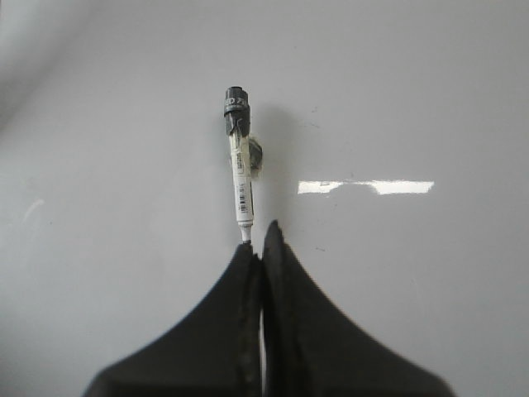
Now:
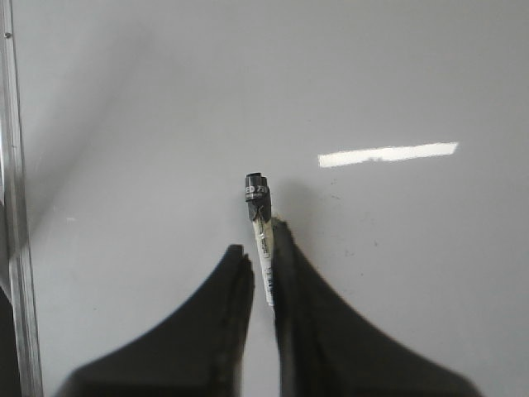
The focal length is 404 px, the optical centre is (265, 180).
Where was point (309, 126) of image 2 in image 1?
[294, 53]
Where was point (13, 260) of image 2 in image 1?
out of view
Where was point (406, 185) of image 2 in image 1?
[386, 118]
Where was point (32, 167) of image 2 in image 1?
[2, 71]
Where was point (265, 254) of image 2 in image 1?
[239, 169]
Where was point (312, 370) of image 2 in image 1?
on the gripper
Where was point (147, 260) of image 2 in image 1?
[113, 176]
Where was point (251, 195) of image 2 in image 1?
[230, 107]
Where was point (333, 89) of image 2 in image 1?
[320, 19]
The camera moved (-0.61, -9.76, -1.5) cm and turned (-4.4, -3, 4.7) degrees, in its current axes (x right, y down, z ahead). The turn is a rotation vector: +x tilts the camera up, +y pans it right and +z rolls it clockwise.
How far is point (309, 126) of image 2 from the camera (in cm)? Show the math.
Match in image 1: (294, 53)
Lens distortion: small
Corrected for the turn = (294, 53) rotated by (4.4, 3, -4.7) degrees = (304, 14)
Disparity in y = 14 - 126 = -112 px
Pixels from centre = 14 - 180 = -166 px
Depth = (focal length * move down - pixels from centre * move ahead) / disparity = (404 * (-9.76) - (-166) * (-1.5)) / (-112) = (-3943.04 - 249) / (-112) = -4192.04 / (-112) = 37.4 cm
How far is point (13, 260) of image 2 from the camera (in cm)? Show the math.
Match in image 1: out of view, so can't triangulate
Depth by eye ≈ 39.0 cm
